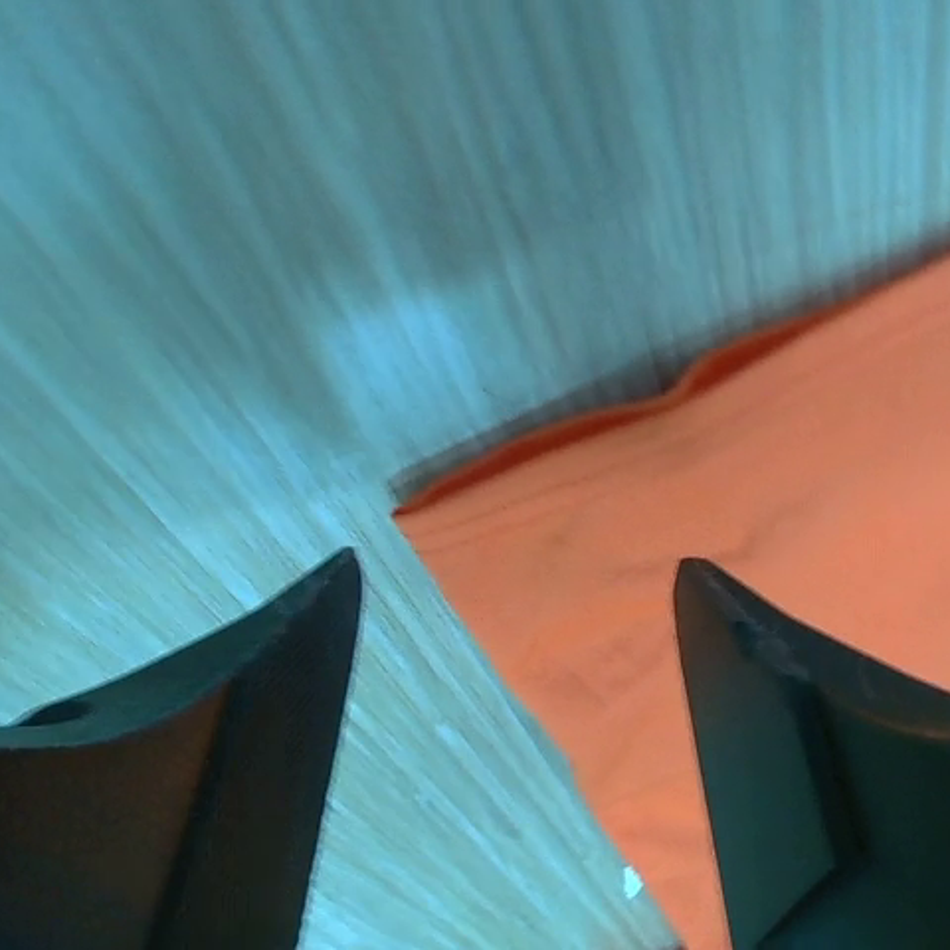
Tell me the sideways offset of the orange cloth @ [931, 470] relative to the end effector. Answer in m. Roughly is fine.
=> Right: 0.11 meters.
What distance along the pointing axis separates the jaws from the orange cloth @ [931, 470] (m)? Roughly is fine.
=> 0.06 meters.
